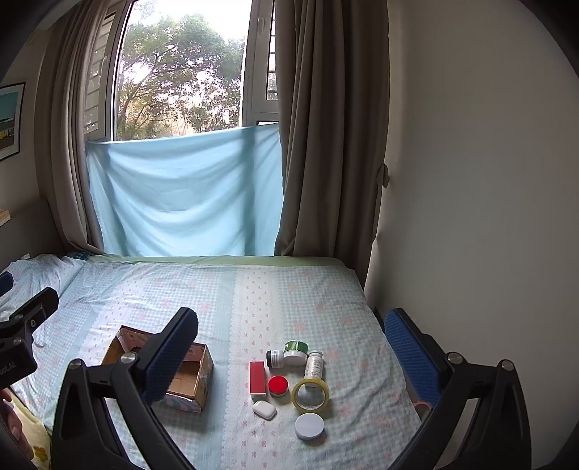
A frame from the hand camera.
- Give me the direct distance from the spot at column 309, row 130 to the spot at column 185, row 124. Answer in cm. Roughly is fine. Answer in JSON.
- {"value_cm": 71}
- How much is the distance from the spot at column 288, row 358 to the spot at column 347, row 432, in cm? Roughly is fine. Answer in JSON.
- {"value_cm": 28}
- Give me the direct distance from the spot at column 170, row 239 to the spot at column 442, row 120. Answer in cm. Roughly is fine. Answer in JSON.
- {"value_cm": 149}
- Tell me: the spot at column 442, row 120 or the spot at column 309, row 130, which is nearer the camera? Answer in JSON.
- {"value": "spot at column 442, row 120"}
- What is the depth value of the spot at column 170, row 239, in cm? Roughly is fine. Answer in JSON.
- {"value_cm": 123}
- distance camera the spot at column 185, row 124
Answer in cm. Roughly is fine. Answer in JSON.
- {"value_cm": 99}
- Is the spot at column 130, row 106 nearer the camera than the spot at column 347, row 432, or is it the reverse? Answer in JSON.
- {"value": "spot at column 347, row 432"}
- Distance of the spot at column 288, row 358 from the lens, in cm? Roughly is fine. Answer in JSON.
- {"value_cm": 58}
